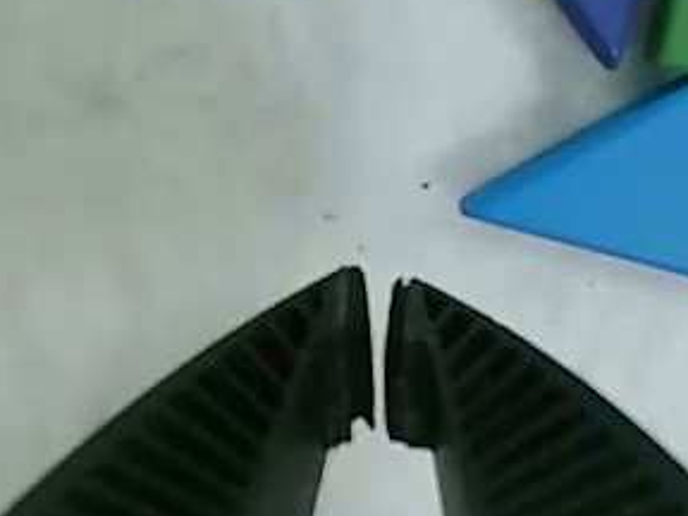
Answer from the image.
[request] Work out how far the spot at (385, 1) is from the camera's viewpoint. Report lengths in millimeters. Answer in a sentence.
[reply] The camera sees the spot at (385, 1) at a depth of 138 mm.
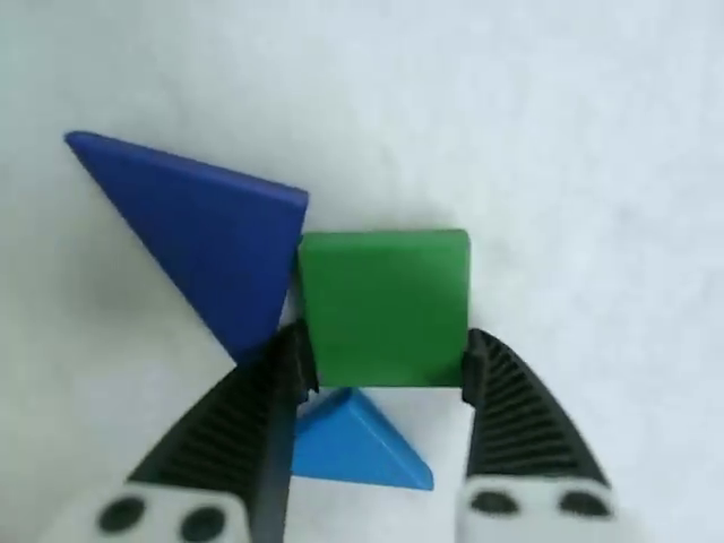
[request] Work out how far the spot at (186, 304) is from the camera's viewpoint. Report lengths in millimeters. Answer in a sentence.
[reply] The camera sees the spot at (186, 304) at a depth of 119 mm.
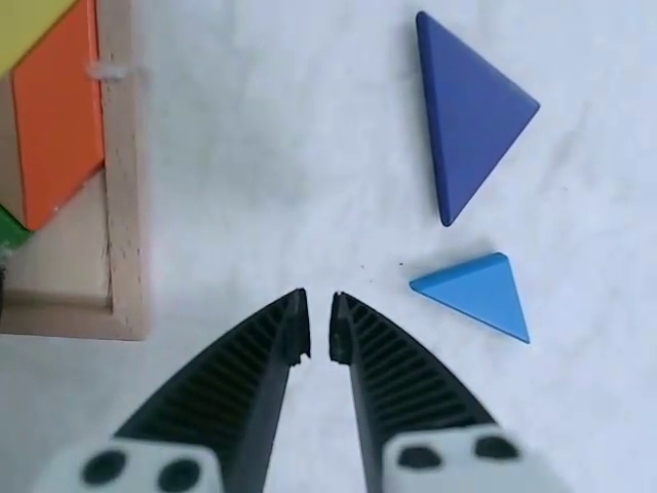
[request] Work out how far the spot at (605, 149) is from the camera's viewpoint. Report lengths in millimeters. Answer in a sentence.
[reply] The camera sees the spot at (605, 149) at a depth of 157 mm.
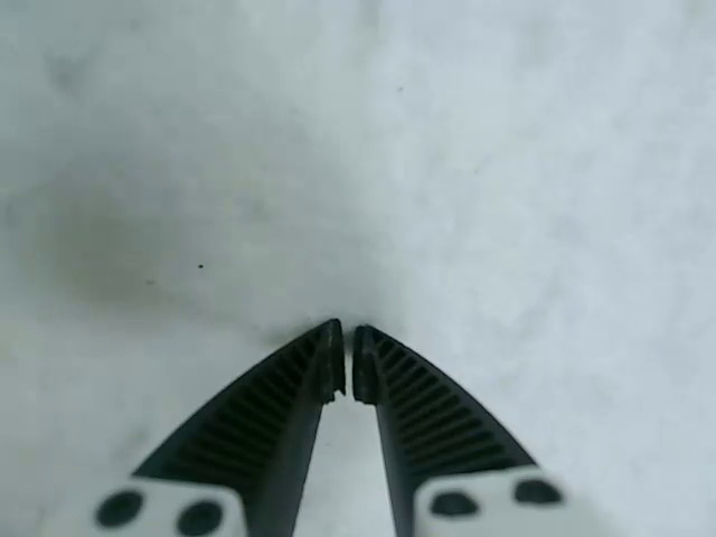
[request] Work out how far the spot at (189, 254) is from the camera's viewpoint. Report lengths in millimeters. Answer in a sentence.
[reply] The camera sees the spot at (189, 254) at a depth of 112 mm.
